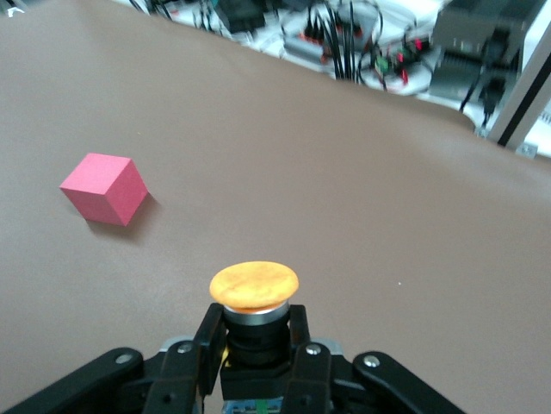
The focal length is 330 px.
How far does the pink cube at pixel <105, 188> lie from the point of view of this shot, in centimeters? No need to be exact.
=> approx. 36 cm
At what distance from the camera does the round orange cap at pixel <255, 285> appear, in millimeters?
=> approx. 135 mm
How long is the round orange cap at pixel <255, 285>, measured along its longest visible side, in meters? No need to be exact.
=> approx. 0.04 m
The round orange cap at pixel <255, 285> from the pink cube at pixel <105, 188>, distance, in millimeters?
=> approx. 292 mm
